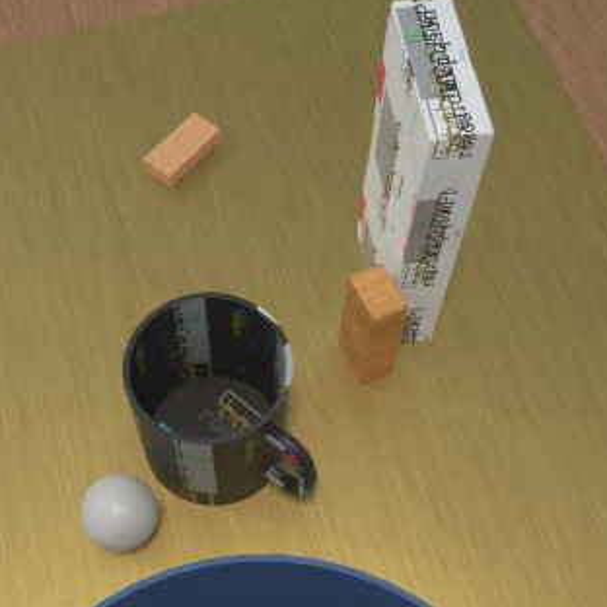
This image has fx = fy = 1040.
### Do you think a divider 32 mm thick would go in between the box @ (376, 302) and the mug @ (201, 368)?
Yep

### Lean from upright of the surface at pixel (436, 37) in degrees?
90

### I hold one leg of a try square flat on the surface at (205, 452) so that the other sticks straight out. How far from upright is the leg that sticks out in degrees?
89

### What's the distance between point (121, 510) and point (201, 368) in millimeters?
109

